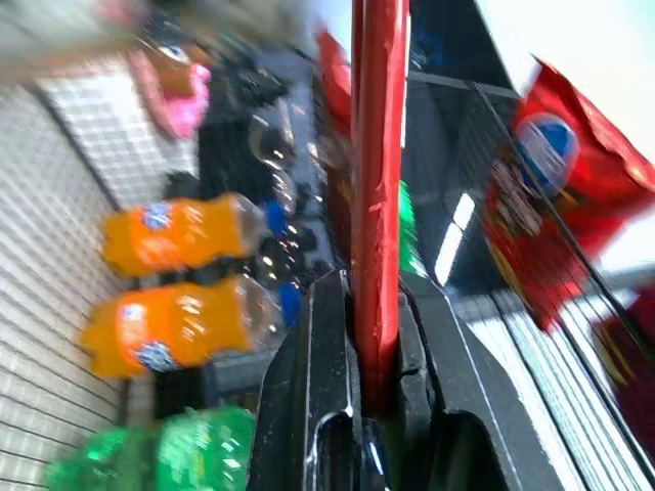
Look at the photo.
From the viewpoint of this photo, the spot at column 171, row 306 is 29.1 centimetres away.
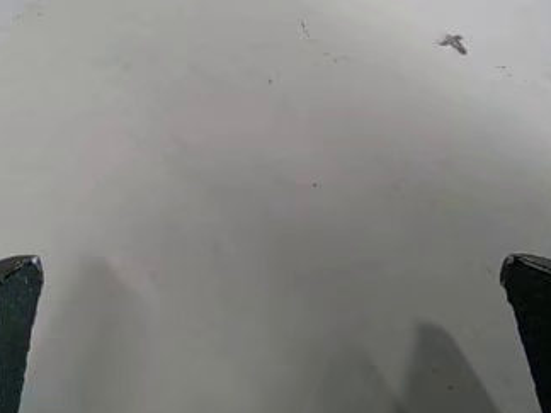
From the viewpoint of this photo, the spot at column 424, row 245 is 12.9 centimetres away.
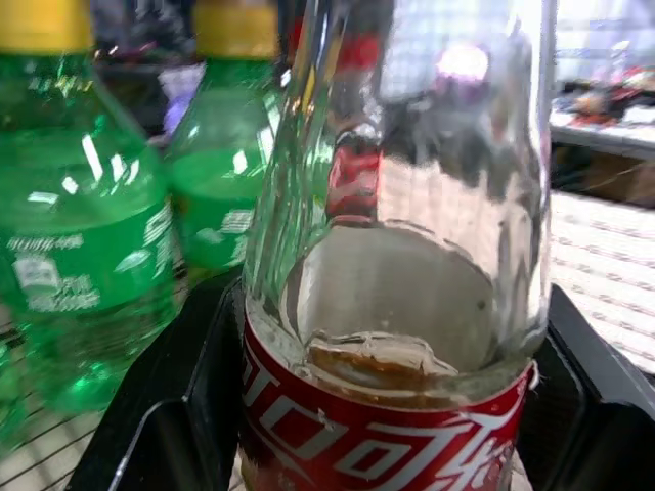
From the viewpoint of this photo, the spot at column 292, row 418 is 6.0 centimetres away.
